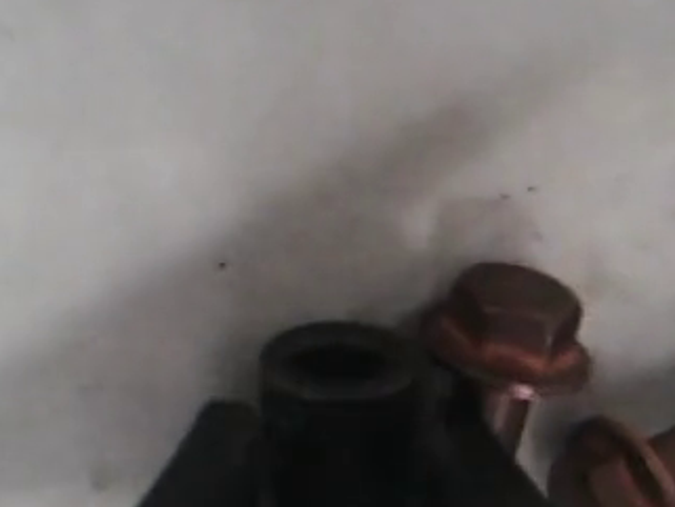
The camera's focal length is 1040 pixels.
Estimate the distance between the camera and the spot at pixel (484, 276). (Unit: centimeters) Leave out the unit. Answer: 13.3
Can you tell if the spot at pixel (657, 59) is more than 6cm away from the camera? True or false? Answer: true
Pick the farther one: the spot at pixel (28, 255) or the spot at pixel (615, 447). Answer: spot at pixel (615, 447)
